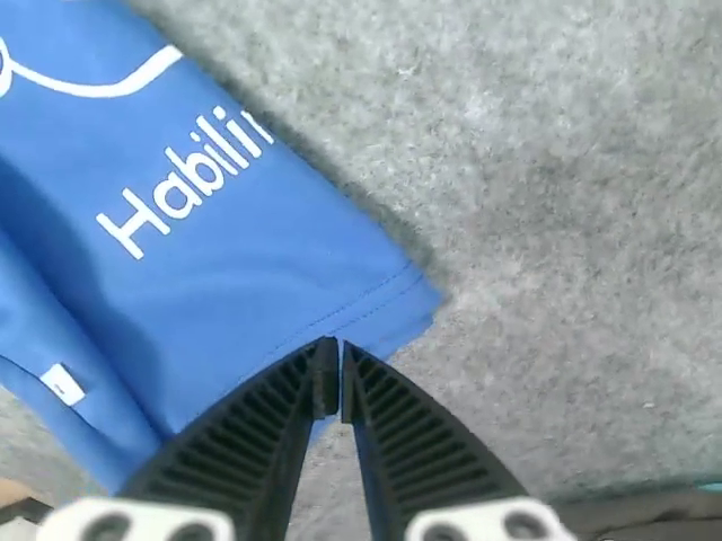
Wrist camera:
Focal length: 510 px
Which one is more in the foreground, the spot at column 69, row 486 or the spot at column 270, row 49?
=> spot at column 270, row 49
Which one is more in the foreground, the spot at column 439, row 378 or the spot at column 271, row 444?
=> spot at column 271, row 444
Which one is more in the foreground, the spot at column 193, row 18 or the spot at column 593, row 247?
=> spot at column 193, row 18
